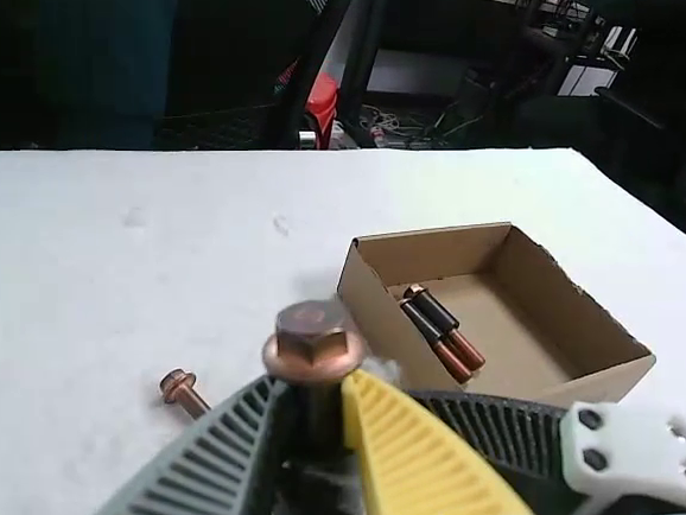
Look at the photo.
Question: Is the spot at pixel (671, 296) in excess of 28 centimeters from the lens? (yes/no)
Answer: Yes

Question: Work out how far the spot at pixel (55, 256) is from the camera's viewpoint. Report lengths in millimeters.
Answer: ~428 millimeters

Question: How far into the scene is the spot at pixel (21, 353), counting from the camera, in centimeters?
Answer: ~35.1 centimeters

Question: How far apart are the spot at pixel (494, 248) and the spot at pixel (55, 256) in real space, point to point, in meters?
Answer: ~0.392 meters

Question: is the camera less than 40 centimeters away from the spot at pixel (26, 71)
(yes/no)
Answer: No

